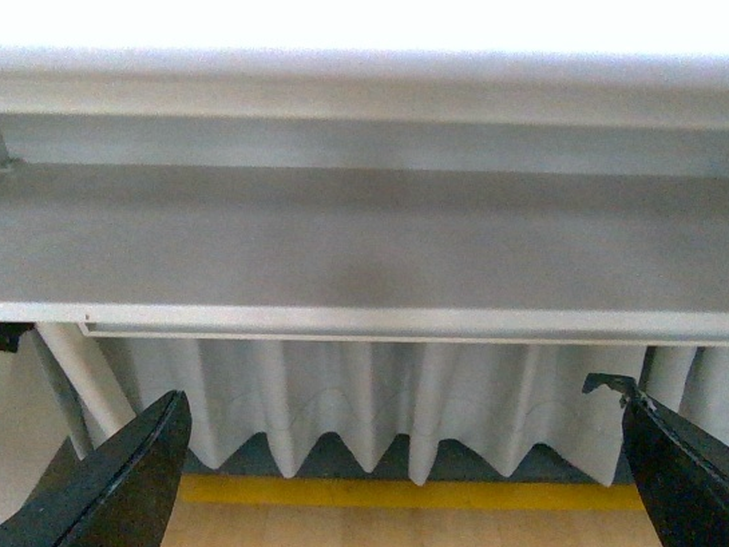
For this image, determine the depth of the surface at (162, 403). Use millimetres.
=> Roughly 91 mm from the viewpoint.
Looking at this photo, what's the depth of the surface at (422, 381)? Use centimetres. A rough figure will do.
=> Estimated at 80 cm.
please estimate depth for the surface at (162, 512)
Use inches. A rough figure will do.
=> 3 in.
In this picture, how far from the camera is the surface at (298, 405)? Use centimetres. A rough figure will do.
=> About 82 cm.
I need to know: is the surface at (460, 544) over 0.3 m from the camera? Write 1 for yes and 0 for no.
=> 1
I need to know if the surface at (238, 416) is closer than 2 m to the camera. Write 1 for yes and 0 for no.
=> 1
